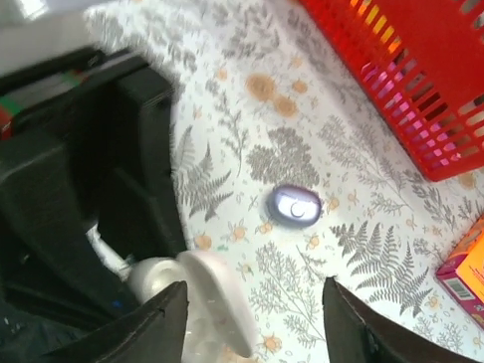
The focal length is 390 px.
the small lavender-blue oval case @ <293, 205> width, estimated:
1.8 inches
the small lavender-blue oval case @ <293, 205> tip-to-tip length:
2.5 inches
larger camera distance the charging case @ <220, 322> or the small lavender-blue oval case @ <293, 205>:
the small lavender-blue oval case
